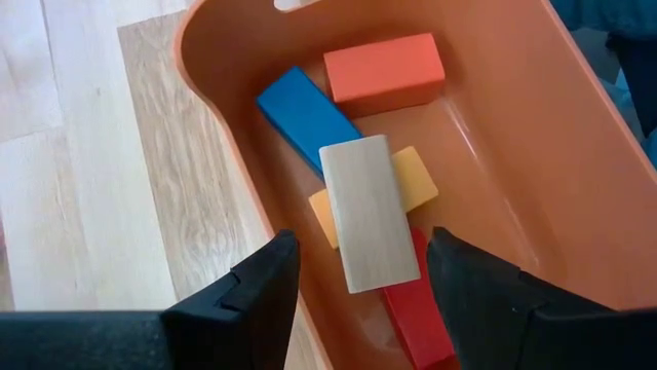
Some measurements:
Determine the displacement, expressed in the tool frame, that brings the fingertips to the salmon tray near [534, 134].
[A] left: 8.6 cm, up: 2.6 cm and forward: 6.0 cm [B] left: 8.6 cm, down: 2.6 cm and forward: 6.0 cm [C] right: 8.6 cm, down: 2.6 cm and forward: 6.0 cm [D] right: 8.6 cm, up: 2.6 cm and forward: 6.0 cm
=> D
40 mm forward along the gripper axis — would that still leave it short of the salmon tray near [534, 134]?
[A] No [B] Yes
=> B
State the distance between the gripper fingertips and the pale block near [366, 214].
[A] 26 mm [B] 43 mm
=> A
